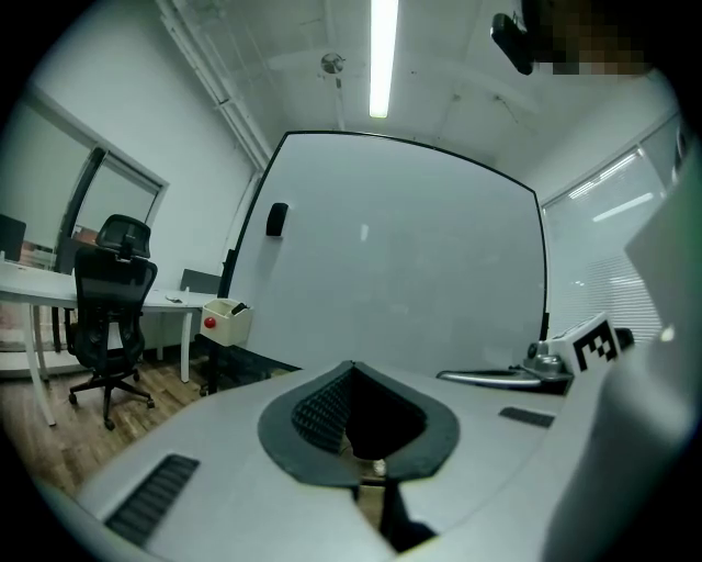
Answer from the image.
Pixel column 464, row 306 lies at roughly 17.6 inches from the camera.
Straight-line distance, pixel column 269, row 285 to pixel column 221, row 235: 88.0 inches.
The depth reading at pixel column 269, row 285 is 18.9 inches.
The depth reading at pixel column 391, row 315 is 17.9 inches.
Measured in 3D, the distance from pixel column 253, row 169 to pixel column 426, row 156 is 109.6 inches.
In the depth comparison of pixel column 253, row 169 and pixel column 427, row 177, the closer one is pixel column 427, row 177.
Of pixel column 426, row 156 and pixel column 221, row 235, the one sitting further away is pixel column 221, row 235.
